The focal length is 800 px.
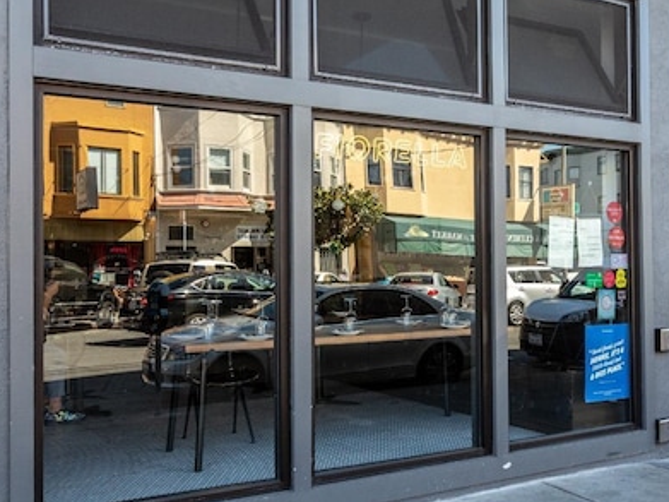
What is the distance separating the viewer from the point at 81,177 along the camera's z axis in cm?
498

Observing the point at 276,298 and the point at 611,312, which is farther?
the point at 611,312

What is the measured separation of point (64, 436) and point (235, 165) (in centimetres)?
204

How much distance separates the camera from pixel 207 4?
4958 mm

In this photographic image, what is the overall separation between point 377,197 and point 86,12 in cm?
252

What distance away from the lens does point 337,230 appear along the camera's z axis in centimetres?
570

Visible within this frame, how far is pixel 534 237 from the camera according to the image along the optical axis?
20.8ft

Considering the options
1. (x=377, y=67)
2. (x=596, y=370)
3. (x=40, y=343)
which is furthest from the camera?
(x=596, y=370)

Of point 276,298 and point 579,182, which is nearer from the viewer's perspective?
point 276,298

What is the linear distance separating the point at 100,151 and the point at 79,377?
1723 millimetres

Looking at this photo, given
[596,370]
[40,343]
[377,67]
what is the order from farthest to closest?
[596,370] → [377,67] → [40,343]

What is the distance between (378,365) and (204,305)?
163cm

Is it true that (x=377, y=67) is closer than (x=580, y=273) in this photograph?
Yes

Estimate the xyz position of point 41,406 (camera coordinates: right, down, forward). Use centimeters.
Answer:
(-157, 83, 448)

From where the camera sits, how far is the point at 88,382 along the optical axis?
19.6 feet

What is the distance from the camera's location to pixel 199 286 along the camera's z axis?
5.85 m

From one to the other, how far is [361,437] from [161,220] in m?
2.19

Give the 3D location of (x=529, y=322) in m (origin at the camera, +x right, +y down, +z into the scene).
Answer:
(1.55, 0.57, 6.25)

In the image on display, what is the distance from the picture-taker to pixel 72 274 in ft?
16.6

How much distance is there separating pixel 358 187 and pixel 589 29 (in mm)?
2458

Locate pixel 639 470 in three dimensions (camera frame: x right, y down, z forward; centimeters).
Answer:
(246, 177, 635)

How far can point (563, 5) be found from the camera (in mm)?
6303

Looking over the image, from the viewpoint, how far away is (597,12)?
6463 mm
